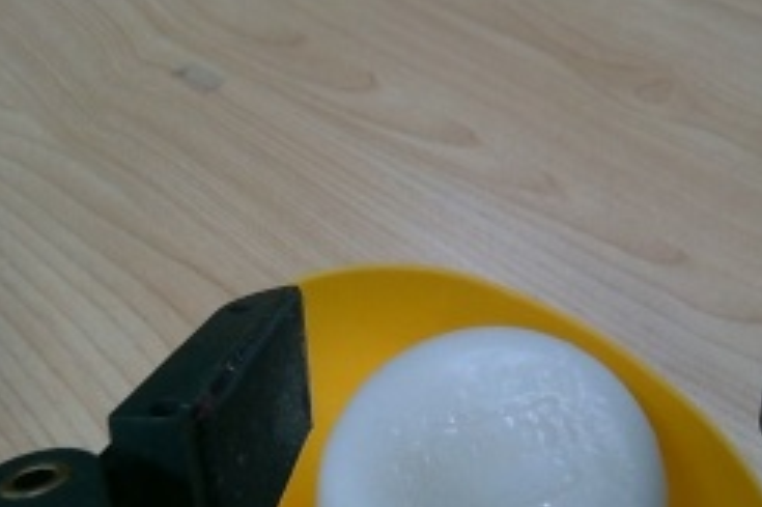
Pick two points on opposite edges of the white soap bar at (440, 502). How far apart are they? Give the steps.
Real size ≈ 6.1 cm
Edges: (318, 502), (664, 502)
Apparent size = 664 − 318 = 346 px
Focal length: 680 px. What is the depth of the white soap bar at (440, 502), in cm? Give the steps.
Depth = focal length × real size / apparent size = 680 × 6.1 / 346 = 12.0 cm
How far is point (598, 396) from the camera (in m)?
0.126
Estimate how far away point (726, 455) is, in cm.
12.7
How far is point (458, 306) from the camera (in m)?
0.149
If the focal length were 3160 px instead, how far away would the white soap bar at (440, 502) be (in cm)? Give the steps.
Depth = focal length × real size / apparent size = 3160 × 6.1 / 346 = 55.7 cm
